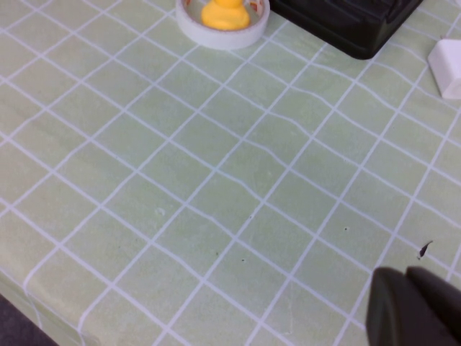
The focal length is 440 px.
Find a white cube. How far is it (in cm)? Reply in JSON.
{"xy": [444, 58], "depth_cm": 41.5}
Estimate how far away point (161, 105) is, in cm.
37.5
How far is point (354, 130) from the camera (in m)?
0.385
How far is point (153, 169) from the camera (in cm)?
34.2
